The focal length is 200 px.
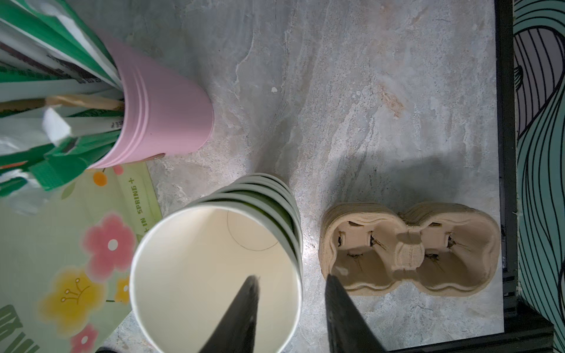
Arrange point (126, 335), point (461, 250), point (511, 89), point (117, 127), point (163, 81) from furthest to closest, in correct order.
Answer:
1. point (126, 335)
2. point (511, 89)
3. point (461, 250)
4. point (163, 81)
5. point (117, 127)

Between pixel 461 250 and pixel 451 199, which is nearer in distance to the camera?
pixel 461 250

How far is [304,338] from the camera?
35.7cm

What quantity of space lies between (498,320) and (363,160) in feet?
1.18

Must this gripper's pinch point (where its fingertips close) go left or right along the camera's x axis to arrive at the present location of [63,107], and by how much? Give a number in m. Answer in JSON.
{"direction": "left", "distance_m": 0.111}

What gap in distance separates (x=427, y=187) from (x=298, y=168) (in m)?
0.20

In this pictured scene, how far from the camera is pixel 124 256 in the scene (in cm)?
24.3

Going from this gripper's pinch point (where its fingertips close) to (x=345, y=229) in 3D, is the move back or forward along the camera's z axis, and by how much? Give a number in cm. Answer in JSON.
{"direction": "forward", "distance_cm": 18.8}

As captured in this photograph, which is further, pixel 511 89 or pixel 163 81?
pixel 511 89

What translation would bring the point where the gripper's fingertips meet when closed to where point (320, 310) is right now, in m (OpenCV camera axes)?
(0.052, 0.173, 0.253)

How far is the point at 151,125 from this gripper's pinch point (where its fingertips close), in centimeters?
17.0

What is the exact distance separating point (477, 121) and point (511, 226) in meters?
0.18

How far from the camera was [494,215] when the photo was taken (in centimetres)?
31.5

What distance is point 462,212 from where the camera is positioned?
23.5cm

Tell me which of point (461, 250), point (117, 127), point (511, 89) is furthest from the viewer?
point (511, 89)

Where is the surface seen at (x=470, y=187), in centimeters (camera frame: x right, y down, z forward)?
(27.8, 2.0, 30.8)

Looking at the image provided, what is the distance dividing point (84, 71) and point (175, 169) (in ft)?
0.53

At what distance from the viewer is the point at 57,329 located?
17.0cm

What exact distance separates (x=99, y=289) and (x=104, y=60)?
0.700 ft

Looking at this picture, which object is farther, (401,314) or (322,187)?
(401,314)

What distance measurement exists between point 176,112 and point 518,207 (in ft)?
1.68

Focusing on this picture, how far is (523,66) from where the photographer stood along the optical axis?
31.4cm

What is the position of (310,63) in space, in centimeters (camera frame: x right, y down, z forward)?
(2.9, -14.8, 28.4)

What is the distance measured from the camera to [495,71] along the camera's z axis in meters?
0.28

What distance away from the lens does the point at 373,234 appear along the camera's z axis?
0.928ft

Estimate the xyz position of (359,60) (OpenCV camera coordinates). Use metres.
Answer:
(0.098, -0.151, 0.282)

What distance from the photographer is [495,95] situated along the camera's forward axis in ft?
0.94
